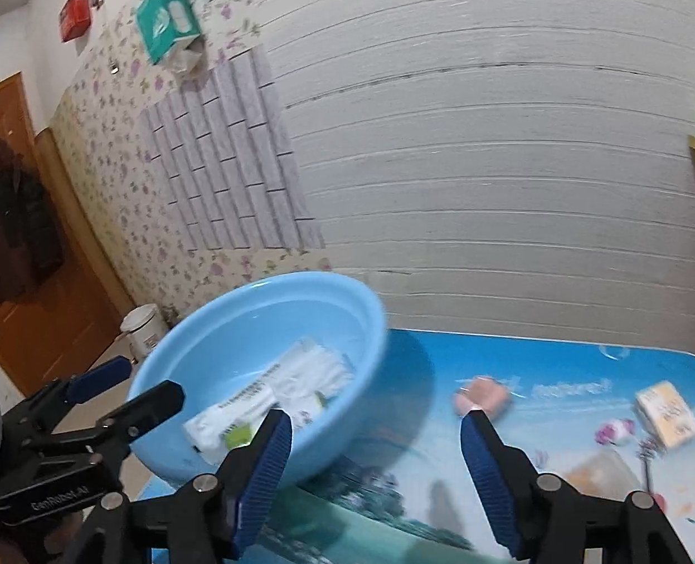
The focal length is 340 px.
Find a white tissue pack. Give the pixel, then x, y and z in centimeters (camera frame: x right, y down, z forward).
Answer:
(241,406), at (-11.1, 12.5, 32.3)

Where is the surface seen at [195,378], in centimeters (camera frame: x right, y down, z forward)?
(-17.4, 10.3, 34.7)

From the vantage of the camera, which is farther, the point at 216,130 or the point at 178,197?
the point at 178,197

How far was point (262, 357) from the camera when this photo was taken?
1.292 ft

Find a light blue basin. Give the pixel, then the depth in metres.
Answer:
(351,310), 0.330 metres

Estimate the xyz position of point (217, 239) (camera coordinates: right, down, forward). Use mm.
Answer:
(-466, -162, 1160)

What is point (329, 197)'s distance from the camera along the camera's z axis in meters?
0.857

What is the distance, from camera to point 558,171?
560mm

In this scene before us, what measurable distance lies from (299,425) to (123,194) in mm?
1545

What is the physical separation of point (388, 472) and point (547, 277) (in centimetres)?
64.5

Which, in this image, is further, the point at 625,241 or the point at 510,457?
the point at 625,241

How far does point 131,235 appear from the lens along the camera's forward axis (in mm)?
1470

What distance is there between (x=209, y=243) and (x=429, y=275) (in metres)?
0.814

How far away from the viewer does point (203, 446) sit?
0.288 metres

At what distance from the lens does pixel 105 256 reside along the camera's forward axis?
177.1cm

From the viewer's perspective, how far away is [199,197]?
1082 mm

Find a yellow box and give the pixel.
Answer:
(667, 408)

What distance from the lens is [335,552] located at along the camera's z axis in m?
0.192

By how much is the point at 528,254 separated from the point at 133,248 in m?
1.741

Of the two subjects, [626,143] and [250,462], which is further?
[626,143]
